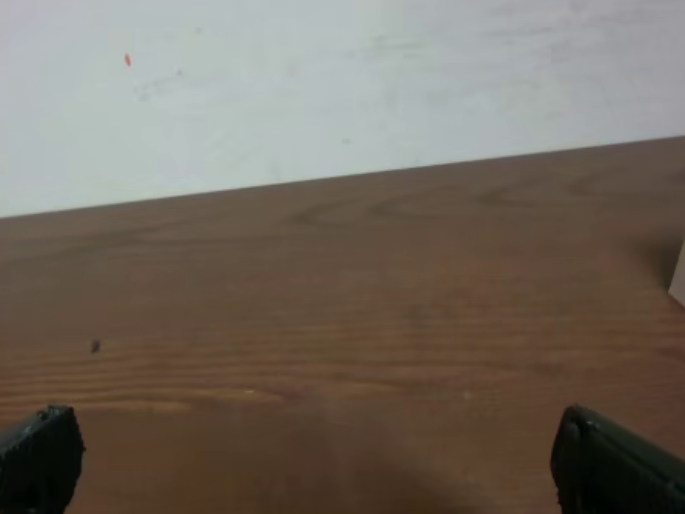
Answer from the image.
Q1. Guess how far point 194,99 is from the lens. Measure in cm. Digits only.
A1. 54.4

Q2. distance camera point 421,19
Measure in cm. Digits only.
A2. 51.3

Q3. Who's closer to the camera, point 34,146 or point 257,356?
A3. point 257,356

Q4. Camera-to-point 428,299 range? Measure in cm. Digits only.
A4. 40.0

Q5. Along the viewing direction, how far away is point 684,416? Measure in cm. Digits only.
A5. 29.0

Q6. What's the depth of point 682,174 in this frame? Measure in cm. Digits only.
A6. 53.6

